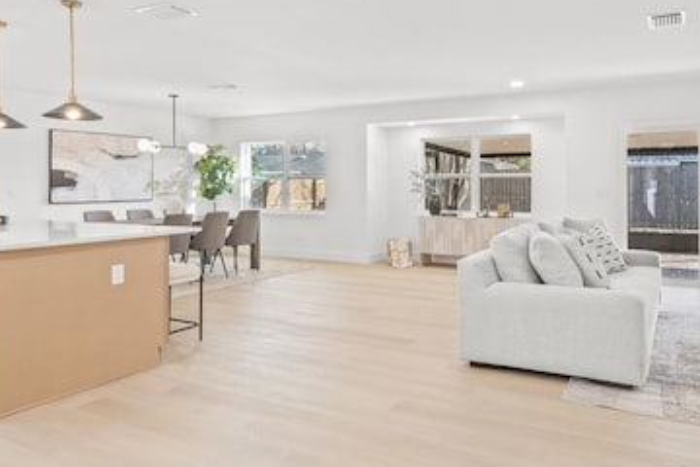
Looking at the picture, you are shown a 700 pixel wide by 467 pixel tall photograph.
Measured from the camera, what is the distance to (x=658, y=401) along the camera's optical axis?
3007mm

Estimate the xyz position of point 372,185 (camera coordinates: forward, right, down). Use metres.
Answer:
(8.75, 0.40, -0.77)

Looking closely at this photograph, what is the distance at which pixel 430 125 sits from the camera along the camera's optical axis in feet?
28.0

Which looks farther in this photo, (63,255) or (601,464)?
(63,255)

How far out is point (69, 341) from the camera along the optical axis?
11.7 feet

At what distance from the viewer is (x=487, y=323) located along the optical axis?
3.62 metres

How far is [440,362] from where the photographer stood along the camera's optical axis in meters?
3.86

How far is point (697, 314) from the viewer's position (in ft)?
16.0

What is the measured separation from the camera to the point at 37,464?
274 centimetres

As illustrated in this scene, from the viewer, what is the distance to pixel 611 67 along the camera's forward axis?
535 cm

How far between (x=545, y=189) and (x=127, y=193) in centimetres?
633

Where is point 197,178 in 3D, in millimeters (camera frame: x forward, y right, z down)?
(10118, -2607, -1014)

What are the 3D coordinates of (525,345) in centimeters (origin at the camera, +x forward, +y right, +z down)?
(349, 113, 70)

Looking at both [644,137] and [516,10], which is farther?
[644,137]

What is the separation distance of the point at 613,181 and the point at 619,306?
3.92 metres

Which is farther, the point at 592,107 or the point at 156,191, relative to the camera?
the point at 156,191

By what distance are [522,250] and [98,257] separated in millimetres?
2751

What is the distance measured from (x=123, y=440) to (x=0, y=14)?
323cm

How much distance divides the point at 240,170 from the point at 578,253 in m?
7.50

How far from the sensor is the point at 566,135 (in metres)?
6.81

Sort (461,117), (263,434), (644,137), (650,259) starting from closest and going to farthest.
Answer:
(263,434), (650,259), (644,137), (461,117)

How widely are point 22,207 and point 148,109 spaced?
2327 mm

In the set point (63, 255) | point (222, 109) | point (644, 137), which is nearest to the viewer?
point (63, 255)
